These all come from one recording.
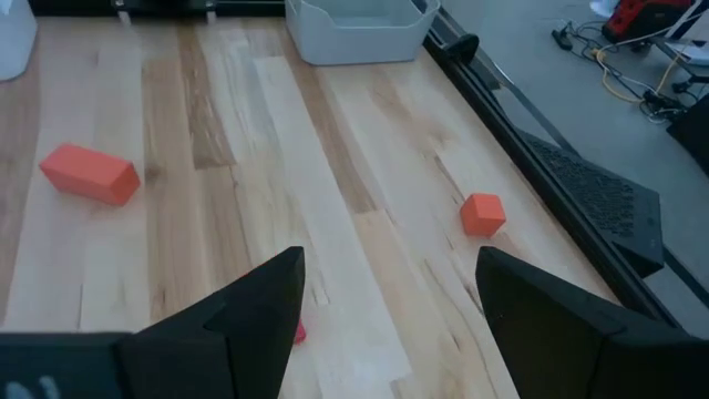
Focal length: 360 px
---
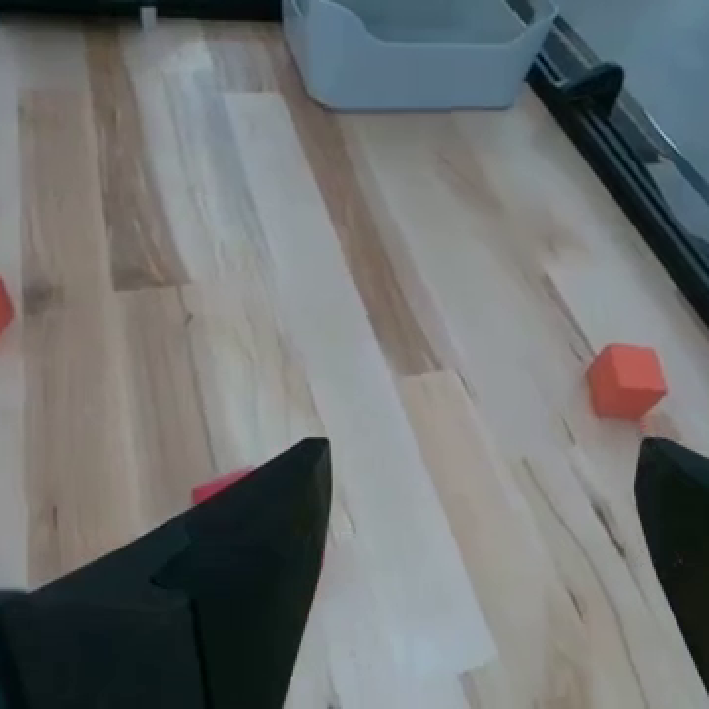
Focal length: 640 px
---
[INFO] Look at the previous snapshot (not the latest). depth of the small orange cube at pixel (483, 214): 34.2 cm.
